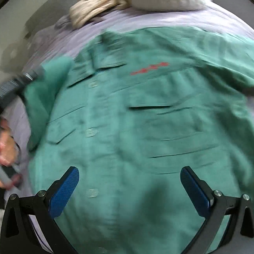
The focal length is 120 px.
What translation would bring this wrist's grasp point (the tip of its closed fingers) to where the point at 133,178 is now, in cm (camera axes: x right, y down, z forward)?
(0.5, 2.9, 2.3)

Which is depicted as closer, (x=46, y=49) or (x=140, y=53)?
(x=140, y=53)

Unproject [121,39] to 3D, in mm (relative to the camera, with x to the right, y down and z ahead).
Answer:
(-16, -227, 247)

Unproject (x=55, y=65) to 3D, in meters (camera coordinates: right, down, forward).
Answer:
(-0.148, -0.127, 0.188)

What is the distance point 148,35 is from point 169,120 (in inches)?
8.67

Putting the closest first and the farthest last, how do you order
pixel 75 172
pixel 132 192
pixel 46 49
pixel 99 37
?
pixel 75 172 < pixel 132 192 < pixel 99 37 < pixel 46 49

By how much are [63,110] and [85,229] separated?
273 mm

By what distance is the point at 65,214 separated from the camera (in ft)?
0.52

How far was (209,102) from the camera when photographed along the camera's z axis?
0.499ft

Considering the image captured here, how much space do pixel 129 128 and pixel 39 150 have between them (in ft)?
0.93

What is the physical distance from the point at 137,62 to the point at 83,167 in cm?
23.0

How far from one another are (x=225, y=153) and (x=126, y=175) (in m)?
0.14

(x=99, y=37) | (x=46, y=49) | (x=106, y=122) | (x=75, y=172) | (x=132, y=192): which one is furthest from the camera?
(x=46, y=49)

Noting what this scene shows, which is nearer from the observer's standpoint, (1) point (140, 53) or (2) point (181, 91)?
(2) point (181, 91)

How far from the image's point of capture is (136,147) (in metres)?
0.17

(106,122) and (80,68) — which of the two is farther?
(80,68)

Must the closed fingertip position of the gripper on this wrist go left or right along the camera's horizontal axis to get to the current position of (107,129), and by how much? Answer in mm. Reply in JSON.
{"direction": "left", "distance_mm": 38}

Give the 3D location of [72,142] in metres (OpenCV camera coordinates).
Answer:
(-0.114, 0.032, 0.228)

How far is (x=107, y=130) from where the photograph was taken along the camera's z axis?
0.20 m

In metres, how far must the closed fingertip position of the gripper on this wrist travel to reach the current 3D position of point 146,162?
0.04

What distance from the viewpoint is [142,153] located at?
16.5 cm

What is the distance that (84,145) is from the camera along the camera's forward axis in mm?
211

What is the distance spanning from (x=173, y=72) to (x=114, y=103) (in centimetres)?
12.3

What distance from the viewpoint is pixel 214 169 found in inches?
4.53

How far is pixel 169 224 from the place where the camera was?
0.331 feet

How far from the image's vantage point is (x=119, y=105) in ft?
0.69

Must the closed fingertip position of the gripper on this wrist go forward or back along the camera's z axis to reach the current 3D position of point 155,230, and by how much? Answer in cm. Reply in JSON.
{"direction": "back", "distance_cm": 2.6}
